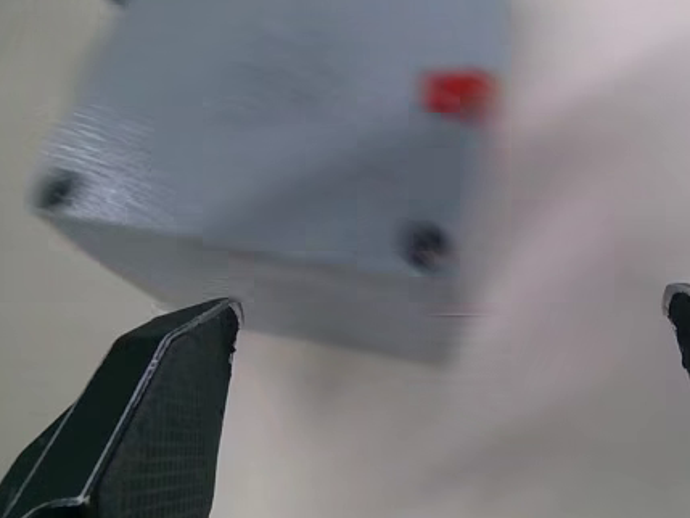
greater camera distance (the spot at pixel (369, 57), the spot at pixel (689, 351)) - the spot at pixel (369, 57)
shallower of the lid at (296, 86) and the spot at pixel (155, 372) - the spot at pixel (155, 372)
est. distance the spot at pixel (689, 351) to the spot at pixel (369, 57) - 7 cm
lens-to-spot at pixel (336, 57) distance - 12 cm
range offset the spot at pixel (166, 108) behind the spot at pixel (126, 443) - 5 cm
